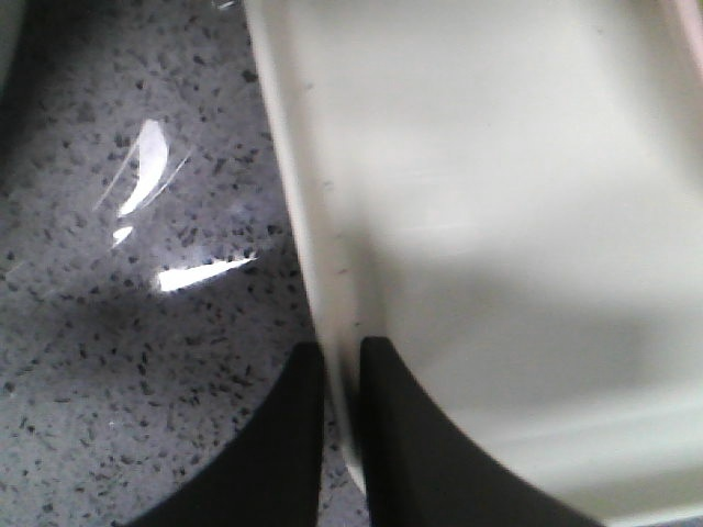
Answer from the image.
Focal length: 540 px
- depth of the surface at [523, 430]: 4.9 inches
- the surface at [525, 380] depth value: 4.9 inches
- excess range of the surface at [125, 500] relative to the surface at [547, 87]: 0.9 inches
- d(the surface at [525, 380], the tray seen at [494, 220]): 1.5 inches
- measured distance the surface at [367, 232] to the surface at [125, 500]: 3.4 inches
- lens-to-tray seen at [494, 220] distance: 4.6 inches
- true distance the surface at [547, 87] to the surface at [523, 430]: 3.0 inches
